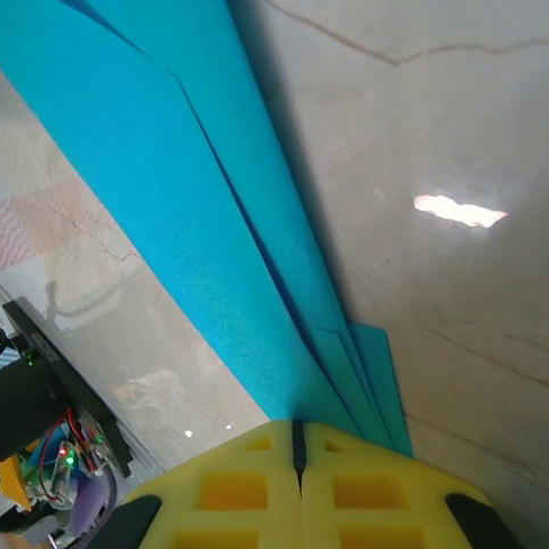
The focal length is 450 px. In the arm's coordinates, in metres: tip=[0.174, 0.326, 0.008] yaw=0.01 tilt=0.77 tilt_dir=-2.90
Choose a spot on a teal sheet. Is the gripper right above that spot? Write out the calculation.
Teal sheet: pixel (142, 88)
Where the gripper would land: (312, 436)
Error right in the picture ≈ -0.029 m
Error up in the picture ≈ 0.066 m
Picture right, in the arm's axes = (cos(yaw), sin(yaw)) = (cos(0.01), sin(0.01)) = (1.000, 0.010)
Picture up, in the arm's axes = (-sin(yaw), cos(yaw)) = (-0.010, 1.000)
Move = error right × picture right + error up × picture up = -0.029 × (1.000, 0.010) + 0.066 × (-0.010, 1.000) = (-0.030, 0.066) m
New position = tip + move = (0.174, 0.326) + (-0.030, 0.066) = (0.144, 0.392) m
Distance to move = √((-0.030)² + 0.066²) = 0.072 m
Lined up (within 0.02 m)? 0.072 ≥ 0.02, so no
